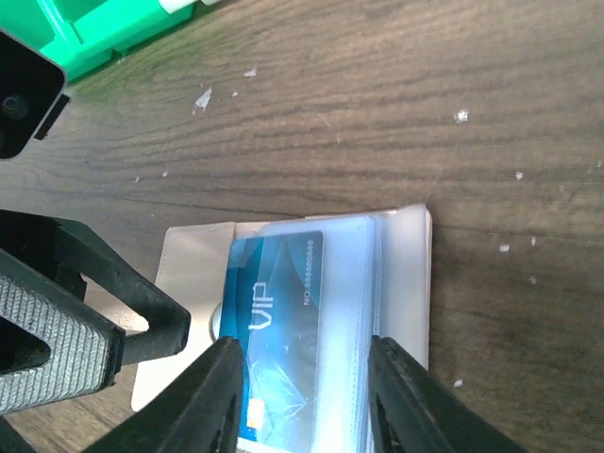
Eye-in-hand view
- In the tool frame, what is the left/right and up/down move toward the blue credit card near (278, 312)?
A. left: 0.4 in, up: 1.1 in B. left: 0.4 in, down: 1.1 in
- B.
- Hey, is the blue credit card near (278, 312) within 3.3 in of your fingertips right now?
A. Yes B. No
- A.
